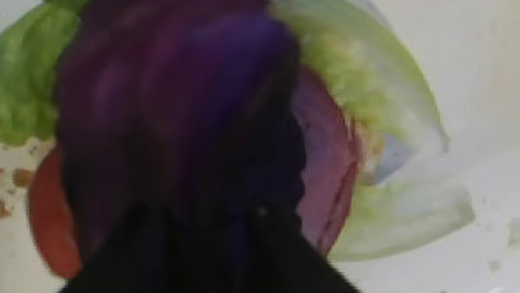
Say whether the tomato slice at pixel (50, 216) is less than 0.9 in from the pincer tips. No
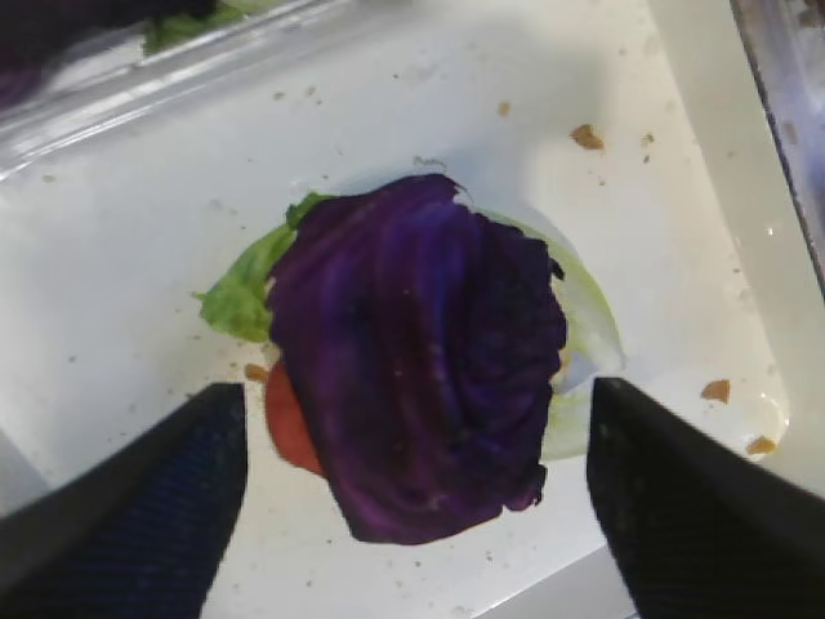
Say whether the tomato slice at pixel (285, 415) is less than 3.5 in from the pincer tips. Yes
